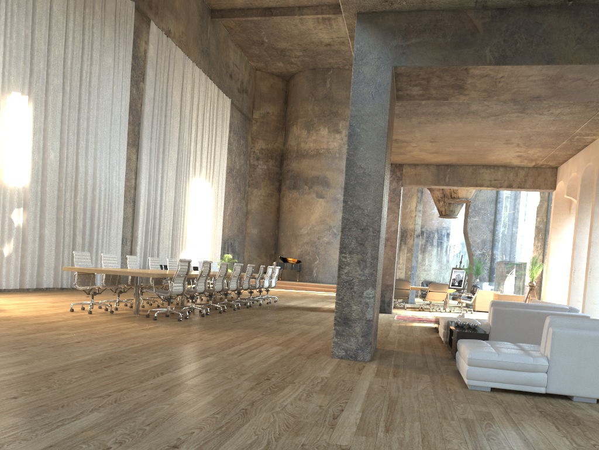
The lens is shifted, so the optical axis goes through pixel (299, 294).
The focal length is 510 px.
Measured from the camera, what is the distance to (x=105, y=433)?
2830mm

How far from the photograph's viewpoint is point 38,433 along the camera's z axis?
2759mm

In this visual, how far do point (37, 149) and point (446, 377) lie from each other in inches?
440

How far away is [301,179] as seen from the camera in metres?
27.5

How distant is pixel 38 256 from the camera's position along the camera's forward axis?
1250 cm

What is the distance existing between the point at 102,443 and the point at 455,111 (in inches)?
320

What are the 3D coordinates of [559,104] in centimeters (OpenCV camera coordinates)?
(408, -299, 807)

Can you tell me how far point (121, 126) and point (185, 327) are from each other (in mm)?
10181

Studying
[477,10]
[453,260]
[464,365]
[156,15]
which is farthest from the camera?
[453,260]

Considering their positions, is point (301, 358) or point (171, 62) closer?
point (301, 358)

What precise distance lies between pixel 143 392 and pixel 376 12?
469 centimetres

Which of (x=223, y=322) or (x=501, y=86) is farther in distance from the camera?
(x=223, y=322)

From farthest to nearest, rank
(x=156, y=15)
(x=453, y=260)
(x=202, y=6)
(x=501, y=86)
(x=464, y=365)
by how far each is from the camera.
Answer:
(x=453, y=260)
(x=202, y=6)
(x=156, y=15)
(x=501, y=86)
(x=464, y=365)

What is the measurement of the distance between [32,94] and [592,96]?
11.4 meters

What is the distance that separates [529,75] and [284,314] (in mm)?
6736

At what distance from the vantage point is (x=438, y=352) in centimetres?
691

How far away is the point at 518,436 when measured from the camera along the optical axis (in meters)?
3.33

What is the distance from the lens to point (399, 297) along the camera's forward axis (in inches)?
609

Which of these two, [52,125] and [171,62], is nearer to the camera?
[52,125]

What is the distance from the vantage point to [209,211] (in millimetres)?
22480

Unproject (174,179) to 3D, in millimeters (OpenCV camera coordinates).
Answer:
(-4653, -4259, 19062)

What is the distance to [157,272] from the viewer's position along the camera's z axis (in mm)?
8564

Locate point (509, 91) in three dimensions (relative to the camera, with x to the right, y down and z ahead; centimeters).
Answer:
(250, -241, 612)
